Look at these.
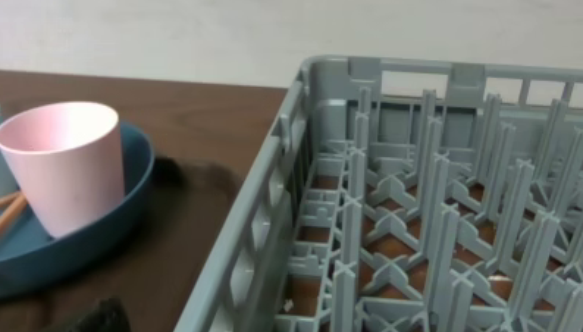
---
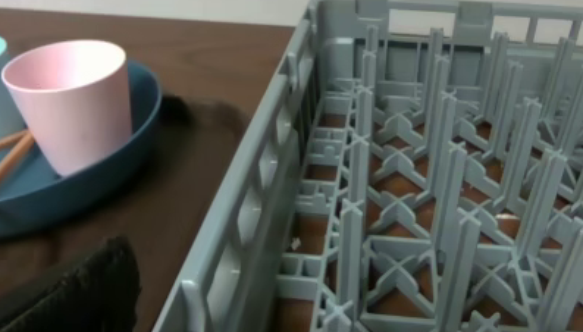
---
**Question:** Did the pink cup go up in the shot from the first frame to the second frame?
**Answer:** yes

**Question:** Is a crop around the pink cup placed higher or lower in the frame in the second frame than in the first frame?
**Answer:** higher

